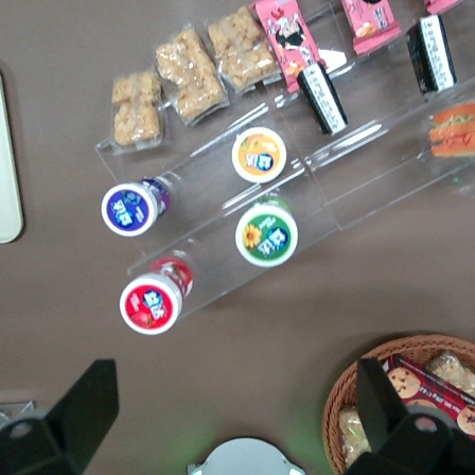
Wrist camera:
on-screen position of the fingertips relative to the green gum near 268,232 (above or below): Below.
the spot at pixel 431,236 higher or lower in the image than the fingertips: Higher.
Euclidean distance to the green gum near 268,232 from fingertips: 212 millimetres.
